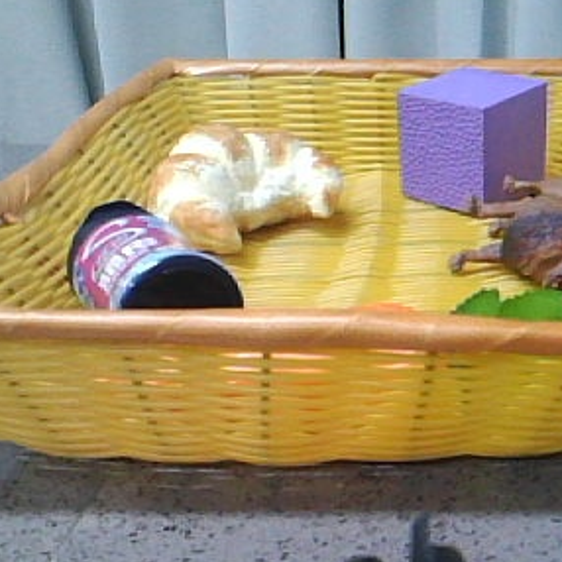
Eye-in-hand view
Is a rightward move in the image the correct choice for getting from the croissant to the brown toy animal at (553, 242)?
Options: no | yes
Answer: yes
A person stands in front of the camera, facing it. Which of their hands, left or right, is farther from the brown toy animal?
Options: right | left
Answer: right
